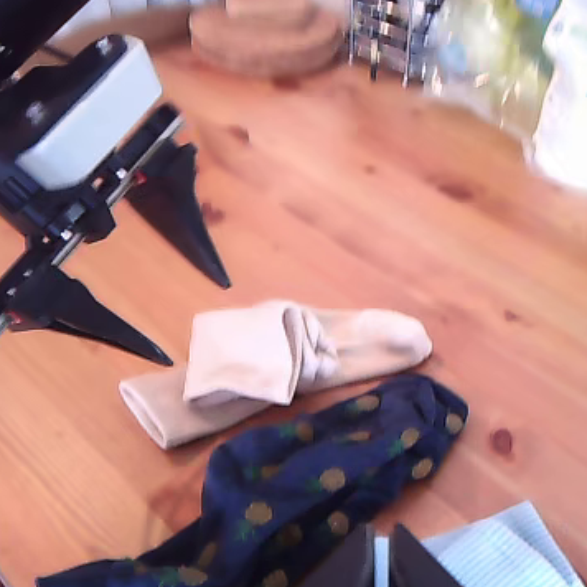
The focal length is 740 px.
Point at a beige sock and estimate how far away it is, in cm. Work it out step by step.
Position in the image: (267, 353)
Opposite edges: (125, 400), (392, 311)
Apparent span = sqrt((392 - 125)^2 + (400 - 311)^2) = 281 px
Actual span ≈ 20.5 cm
Depth = focal length * actual span / apparent span = 740 * 20.5 / 281 = 54.0 cm
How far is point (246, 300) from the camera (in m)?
0.606
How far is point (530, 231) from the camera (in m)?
0.700
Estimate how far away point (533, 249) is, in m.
0.678
